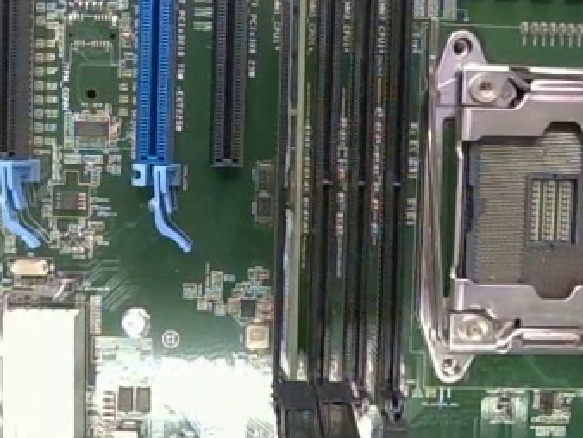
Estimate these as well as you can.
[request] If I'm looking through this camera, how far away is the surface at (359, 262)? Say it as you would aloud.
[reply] twenty centimetres
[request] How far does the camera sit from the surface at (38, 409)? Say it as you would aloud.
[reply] nineteen centimetres
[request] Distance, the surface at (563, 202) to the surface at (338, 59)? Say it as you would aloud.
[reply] eight centimetres
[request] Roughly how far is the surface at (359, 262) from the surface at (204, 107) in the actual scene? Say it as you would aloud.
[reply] six centimetres
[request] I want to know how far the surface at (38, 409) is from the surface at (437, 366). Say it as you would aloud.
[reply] twelve centimetres
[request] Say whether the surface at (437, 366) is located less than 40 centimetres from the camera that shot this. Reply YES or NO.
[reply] YES
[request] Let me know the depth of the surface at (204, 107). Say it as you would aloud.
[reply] twenty centimetres
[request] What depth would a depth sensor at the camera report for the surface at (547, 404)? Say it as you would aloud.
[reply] twenty-one centimetres
